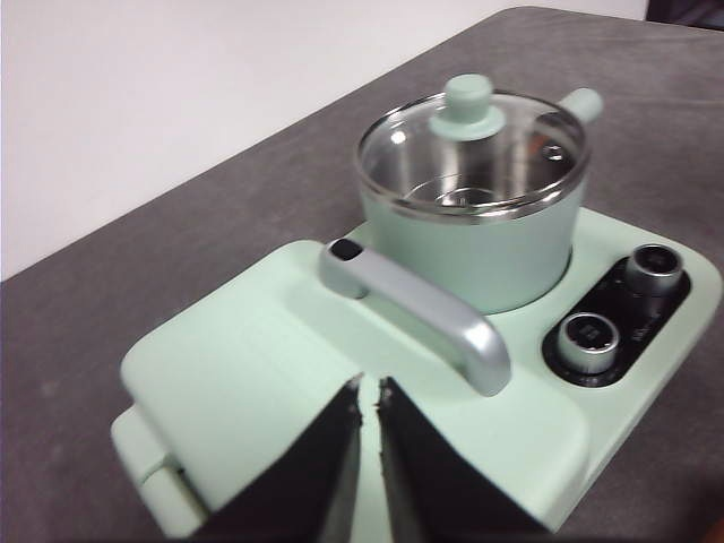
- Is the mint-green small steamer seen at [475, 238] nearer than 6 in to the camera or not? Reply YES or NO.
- NO
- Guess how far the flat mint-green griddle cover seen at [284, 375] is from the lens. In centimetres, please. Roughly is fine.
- approximately 31 cm
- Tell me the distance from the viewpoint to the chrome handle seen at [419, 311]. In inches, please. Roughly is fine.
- approximately 11 in
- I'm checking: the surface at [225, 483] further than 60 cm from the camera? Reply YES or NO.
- NO
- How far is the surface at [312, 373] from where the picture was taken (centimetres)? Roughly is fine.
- approximately 31 cm
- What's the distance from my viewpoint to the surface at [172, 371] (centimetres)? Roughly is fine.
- approximately 32 cm
